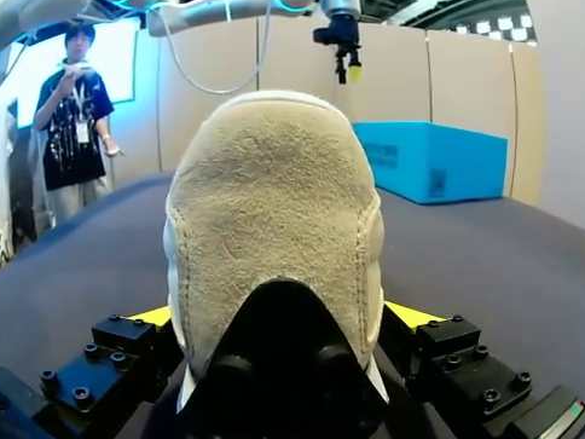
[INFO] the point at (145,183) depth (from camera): 63 cm.
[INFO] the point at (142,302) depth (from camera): 16 cm.
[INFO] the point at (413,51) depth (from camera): 163 cm.
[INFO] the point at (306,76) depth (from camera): 171 cm.
